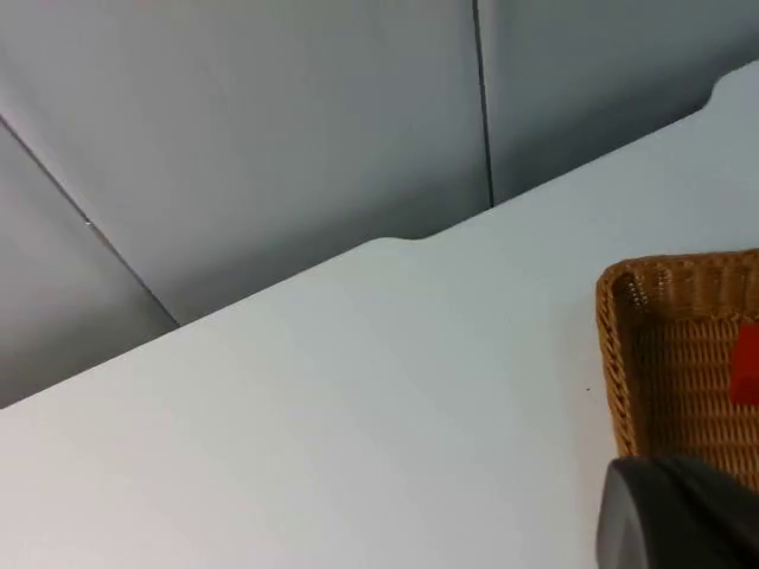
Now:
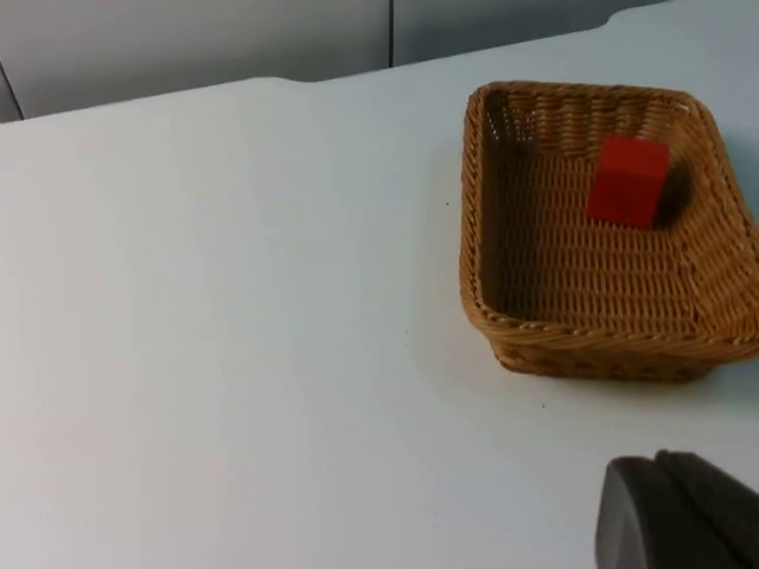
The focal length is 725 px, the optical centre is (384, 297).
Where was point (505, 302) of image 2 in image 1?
hidden
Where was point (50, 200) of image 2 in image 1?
[226, 430]
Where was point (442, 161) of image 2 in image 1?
[572, 330]
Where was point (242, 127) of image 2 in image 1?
[372, 310]
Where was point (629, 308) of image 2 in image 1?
out of view
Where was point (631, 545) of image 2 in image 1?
on the gripper
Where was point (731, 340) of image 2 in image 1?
out of view
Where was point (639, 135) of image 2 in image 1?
out of view
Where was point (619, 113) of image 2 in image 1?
[750, 276]
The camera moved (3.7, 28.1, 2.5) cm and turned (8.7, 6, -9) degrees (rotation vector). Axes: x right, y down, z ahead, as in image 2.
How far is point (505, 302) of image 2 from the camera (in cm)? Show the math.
Match in image 1: hidden, so can't triangulate
Depth ≈ 53.0 cm
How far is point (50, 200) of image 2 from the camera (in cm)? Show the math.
Match in image 1: (226, 430)
Lens distortion: small
With the camera's turn undone = (226, 430) rotated by (-8.7, -6, 9) degrees = (107, 519)
Disparity in y = 519 − 200 = 319 px
Pixels from centre = 519 − 297 = 222 px
Depth = (focal length × move down − pixels from centre × move ahead) ÷ disparity = (725 × 28.1 − 222 × 2.5) ÷ 319 = (20372.5 − 555) ÷ 319 = 19817.5 ÷ 319 = 62.1 cm
